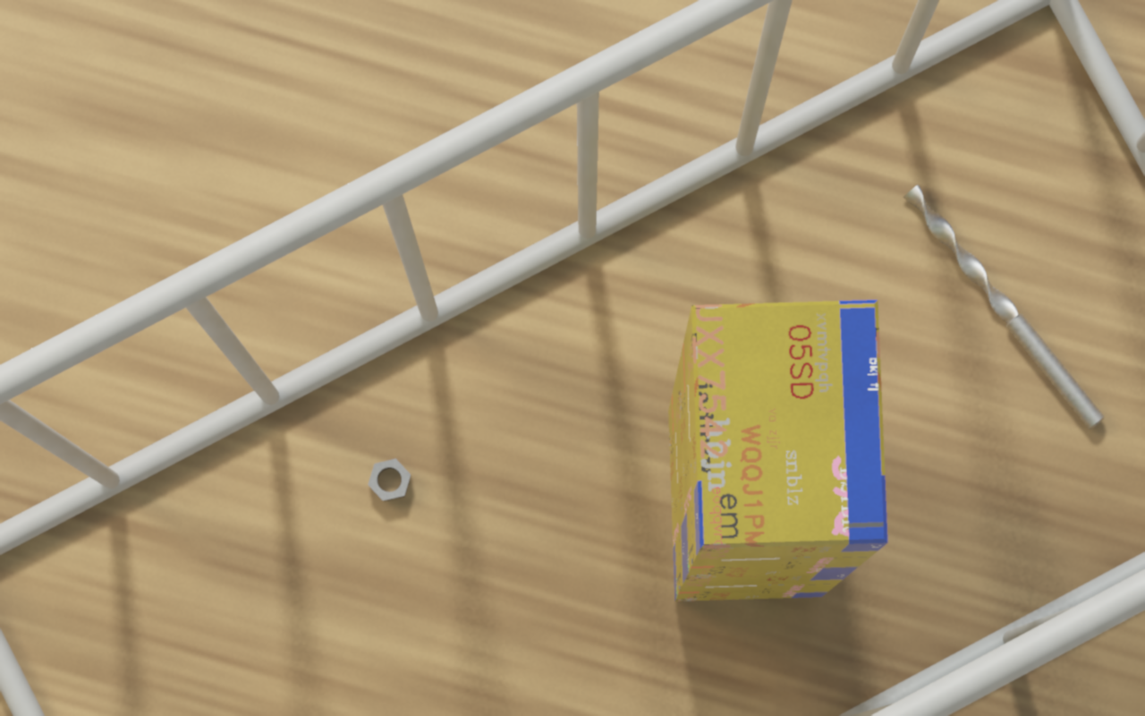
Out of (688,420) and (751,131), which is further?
(751,131)

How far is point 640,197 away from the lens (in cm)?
90.0

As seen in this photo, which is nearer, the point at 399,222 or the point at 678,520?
the point at 399,222

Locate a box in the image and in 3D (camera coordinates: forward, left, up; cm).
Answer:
[776,449], at (70.1, -4.0, -1.8)

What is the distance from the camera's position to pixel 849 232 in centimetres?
90.7

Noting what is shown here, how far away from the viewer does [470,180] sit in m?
0.91

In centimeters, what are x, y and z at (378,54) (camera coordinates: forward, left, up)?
(91.3, 5.0, 7.8)

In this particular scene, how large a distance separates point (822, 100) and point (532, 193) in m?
0.08

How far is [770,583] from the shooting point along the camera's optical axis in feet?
2.72

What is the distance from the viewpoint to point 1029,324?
2.951ft

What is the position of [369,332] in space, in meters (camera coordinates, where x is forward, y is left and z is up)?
(0.897, 0.051, 0.006)

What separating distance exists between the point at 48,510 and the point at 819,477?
26.3 centimetres

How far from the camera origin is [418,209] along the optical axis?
0.91 metres

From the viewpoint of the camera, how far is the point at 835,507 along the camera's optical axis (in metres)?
0.70

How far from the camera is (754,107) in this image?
838mm

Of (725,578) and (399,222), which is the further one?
(725,578)

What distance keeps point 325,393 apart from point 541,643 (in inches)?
3.31

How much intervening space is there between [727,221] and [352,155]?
0.10 meters
